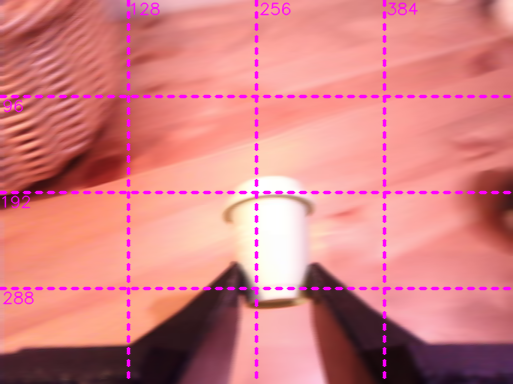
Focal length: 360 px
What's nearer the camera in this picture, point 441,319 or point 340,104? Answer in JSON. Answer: {"value": "point 441,319"}
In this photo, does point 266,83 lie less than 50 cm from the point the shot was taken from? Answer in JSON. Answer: {"value": true}
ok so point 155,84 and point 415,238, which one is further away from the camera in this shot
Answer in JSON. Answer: {"value": "point 155,84"}
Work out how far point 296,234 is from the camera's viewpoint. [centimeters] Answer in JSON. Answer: {"value_cm": 12.2}
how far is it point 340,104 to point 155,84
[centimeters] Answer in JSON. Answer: {"value_cm": 17.9}
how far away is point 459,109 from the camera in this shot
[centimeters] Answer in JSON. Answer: {"value_cm": 35.3}
